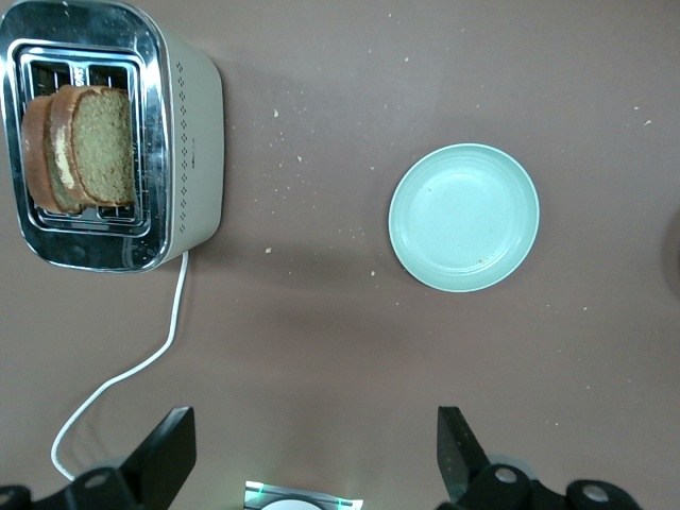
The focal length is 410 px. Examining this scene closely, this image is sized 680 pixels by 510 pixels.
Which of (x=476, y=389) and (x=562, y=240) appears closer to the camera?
(x=562, y=240)

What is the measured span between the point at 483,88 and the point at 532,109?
70 mm

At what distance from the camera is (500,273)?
56.4 centimetres

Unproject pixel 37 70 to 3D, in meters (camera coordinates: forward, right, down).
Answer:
(0.375, -0.280, -0.173)

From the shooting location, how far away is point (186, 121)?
0.413 metres

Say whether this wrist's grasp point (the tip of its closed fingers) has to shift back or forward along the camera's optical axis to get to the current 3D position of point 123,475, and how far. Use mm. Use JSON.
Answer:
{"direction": "back", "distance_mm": 54}

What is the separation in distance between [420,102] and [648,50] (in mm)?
286

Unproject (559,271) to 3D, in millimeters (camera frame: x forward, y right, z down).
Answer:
(578, 305, 17)

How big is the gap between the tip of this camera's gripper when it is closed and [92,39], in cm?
37.9

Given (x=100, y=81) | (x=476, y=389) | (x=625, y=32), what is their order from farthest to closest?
(x=476, y=389), (x=625, y=32), (x=100, y=81)

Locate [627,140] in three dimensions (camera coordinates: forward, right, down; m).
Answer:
(0.534, 0.372, -0.156)

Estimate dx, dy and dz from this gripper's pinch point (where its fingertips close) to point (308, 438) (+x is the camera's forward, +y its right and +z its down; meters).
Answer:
(0.490, -0.045, 0.223)

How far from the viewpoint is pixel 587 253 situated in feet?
1.871

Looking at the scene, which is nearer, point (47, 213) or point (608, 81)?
point (47, 213)

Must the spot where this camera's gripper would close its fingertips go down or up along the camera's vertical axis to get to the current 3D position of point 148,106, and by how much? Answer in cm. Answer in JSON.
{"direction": "up", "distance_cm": 20.0}

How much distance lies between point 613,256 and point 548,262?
0.090 metres

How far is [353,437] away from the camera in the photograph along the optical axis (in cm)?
65.1

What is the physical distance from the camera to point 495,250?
0.566m

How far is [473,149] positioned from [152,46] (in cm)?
37.6

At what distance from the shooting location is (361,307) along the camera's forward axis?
1.965ft

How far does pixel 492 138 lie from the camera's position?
0.538 meters

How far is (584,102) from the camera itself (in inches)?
20.64

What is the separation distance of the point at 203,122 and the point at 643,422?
759 millimetres

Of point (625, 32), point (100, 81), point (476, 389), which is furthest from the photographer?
point (476, 389)

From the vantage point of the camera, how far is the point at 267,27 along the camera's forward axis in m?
0.514

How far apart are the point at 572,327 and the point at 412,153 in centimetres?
34.5

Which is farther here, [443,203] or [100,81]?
[443,203]
